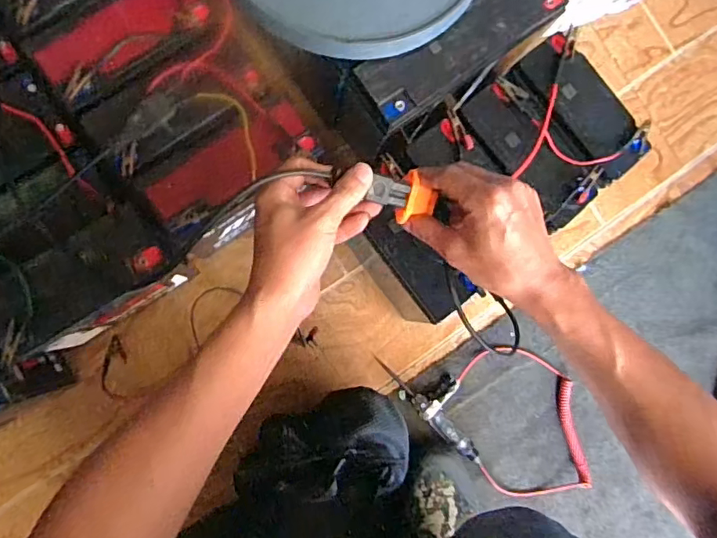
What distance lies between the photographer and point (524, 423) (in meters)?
0.716

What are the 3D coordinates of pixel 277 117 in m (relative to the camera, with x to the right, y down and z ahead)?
(-0.083, -0.154, 0.546)

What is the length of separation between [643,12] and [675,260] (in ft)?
1.209

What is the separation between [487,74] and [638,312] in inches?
16.26

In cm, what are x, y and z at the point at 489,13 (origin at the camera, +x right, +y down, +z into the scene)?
(14.1, -27.4, 57.0)

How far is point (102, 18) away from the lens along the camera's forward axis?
1.766ft

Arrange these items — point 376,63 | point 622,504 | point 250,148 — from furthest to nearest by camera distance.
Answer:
point 622,504, point 376,63, point 250,148

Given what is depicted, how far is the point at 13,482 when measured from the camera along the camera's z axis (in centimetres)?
65.2

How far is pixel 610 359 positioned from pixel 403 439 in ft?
0.992

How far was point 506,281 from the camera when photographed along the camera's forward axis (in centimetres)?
41.0

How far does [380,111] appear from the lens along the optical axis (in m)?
0.560

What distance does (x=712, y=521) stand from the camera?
1.303 feet

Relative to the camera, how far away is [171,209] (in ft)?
1.730

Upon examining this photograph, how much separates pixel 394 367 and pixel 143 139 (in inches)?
16.01

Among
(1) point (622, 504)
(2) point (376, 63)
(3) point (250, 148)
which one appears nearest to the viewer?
(3) point (250, 148)

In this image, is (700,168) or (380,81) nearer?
(380,81)

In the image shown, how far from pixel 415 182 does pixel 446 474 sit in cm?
40.8

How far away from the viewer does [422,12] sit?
0.544 meters

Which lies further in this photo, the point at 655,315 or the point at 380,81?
the point at 655,315

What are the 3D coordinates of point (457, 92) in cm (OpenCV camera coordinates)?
(10.5, -18.8, 56.4)

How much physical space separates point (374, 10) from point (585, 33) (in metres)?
0.391

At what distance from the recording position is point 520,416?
0.716 meters

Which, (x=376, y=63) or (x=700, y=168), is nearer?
(x=376, y=63)
